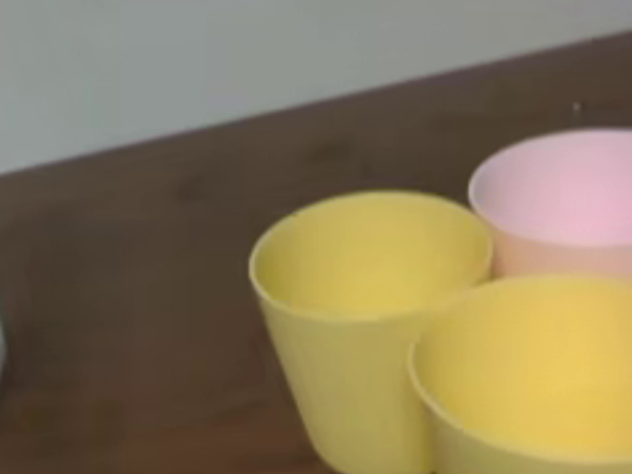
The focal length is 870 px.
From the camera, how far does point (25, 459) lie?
1.131 feet

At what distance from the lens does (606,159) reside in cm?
34.6

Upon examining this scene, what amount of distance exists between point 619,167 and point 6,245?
0.336m

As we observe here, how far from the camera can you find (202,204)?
516 mm

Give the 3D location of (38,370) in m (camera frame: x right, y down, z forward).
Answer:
(-0.131, 0.064, 0.394)

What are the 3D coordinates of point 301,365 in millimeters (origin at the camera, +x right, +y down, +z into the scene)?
(-6, 42, 290)

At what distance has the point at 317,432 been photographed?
31.4 centimetres

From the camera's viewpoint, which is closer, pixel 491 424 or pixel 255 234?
pixel 491 424

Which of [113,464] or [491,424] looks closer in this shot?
[491,424]

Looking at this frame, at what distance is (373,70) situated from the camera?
0.617 metres

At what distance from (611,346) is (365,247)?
90 mm

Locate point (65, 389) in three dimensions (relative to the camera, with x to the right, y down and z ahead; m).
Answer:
(-0.113, 0.070, 0.381)

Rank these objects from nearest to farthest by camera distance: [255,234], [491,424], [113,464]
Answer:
[491,424] → [113,464] → [255,234]

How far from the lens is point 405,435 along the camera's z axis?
11.63 inches

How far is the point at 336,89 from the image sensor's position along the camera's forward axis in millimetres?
617

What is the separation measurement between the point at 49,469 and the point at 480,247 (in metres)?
0.186

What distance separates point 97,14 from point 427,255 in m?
0.326

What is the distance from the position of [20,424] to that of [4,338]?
7.3 cm

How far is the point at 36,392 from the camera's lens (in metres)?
0.381

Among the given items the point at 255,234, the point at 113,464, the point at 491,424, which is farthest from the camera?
the point at 255,234

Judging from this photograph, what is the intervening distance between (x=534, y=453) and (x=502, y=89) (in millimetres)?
406

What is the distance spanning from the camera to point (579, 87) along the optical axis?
0.576m
